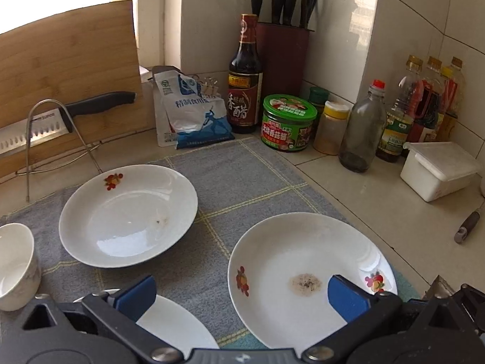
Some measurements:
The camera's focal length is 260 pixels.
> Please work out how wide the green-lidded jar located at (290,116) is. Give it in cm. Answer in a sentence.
A gripper closing on the green-lidded jar located at (290,116) needs an opening of about 9.3 centimetres.
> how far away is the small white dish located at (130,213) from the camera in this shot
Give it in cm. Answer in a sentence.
As far as I can tell, the small white dish located at (130,213) is 33.6 centimetres from the camera.
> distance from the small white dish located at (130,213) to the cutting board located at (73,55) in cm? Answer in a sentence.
The direct distance between the small white dish located at (130,213) and the cutting board located at (73,55) works out to 29.4 centimetres.
